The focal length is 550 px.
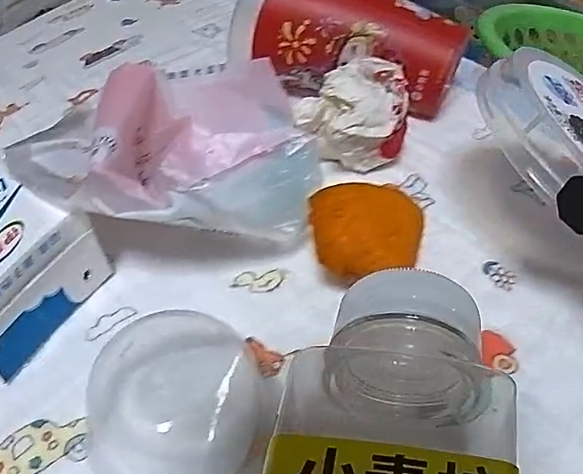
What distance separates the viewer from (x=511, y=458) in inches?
3.70

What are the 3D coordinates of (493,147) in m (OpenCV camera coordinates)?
(0.107, -0.053, 0.283)

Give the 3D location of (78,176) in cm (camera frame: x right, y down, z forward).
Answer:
(-8.0, -2.6, 19.7)

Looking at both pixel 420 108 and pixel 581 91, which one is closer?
pixel 581 91

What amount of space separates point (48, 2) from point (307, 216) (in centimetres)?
108.3

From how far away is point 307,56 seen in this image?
284 mm

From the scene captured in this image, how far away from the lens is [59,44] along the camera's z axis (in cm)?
44.0

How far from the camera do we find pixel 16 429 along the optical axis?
0.173 m

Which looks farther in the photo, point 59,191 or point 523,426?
point 59,191

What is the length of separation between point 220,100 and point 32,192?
0.308 ft

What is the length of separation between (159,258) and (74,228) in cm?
4.5

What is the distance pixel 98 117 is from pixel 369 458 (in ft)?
0.545

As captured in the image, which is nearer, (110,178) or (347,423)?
(347,423)

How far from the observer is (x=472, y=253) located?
0.223 meters

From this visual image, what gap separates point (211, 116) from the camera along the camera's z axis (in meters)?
0.242

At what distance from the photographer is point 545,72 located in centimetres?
18.7

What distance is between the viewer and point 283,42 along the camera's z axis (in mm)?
283
